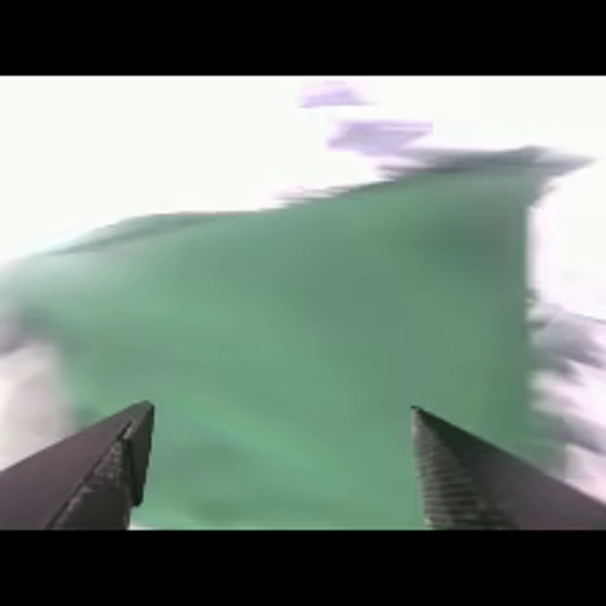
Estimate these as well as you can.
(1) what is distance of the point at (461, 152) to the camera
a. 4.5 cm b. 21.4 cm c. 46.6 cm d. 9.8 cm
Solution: b
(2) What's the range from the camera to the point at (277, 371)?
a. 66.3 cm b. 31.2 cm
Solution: b
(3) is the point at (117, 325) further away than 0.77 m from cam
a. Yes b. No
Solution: b
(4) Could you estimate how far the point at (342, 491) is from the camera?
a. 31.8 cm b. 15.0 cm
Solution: a
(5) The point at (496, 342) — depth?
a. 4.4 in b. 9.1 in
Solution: b
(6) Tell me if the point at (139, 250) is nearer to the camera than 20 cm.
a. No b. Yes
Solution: a
